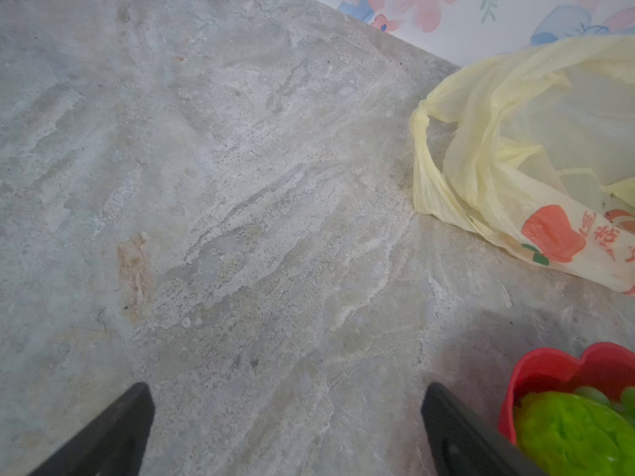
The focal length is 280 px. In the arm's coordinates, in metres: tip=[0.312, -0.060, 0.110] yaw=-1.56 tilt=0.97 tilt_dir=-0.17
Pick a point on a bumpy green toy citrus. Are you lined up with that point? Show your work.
Bumpy green toy citrus: pixel (580, 441)
Where the gripper would land, going straight down: (252, 390)
Error right in the image ≈ 0.177 m
Error up in the image ≈ -0.025 m
Image right, in the arm's axes = (cos(yaw), sin(yaw)) = (cos(-1.56), sin(-1.56)) = (0.011, -1.000)
Image up, in the arm's axes = (-sin(yaw), cos(yaw)) = (1.000, 0.011)
Move = error right × image right + error up × image up = 0.177 × (0.011, -1.000) + (-0.025) × (1.000, 0.011) = (-0.023, -0.177) m
Goal = tip + move = (0.312, -0.060) + (-0.023, -0.177) = (0.289, -0.237) m
Length of the move = √((-0.023)² + (-0.177)²) = 0.178 m
Lined up (within 0.02 m)? 0.178 ≥ 0.02, so no
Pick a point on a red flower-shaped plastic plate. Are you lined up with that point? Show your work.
Red flower-shaped plastic plate: pixel (608, 367)
Where the gripper would land, going straight down: (252, 390)
Error right in the image ≈ 0.252 m
Error up in the image ≈ 0.011 m
Image right, in the arm's axes = (cos(yaw), sin(yaw)) = (cos(-1.56), sin(-1.56)) = (0.011, -1.000)
Image up, in the arm's axes = (-sin(yaw), cos(yaw)) = (1.000, 0.011)
Move = error right × image right + error up × image up = 0.252 × (0.011, -1.000) + 0.011 × (1.000, 0.011) = (0.014, -0.252) m
Goal = tip + move = (0.312, -0.060) + (0.014, -0.252) = (0.326, -0.312) m
Length of the move = √(0.014² + (-0.252)²) = 0.252 m
Lined up (within 0.02 m)? 0.252 ≥ 0.02, so no
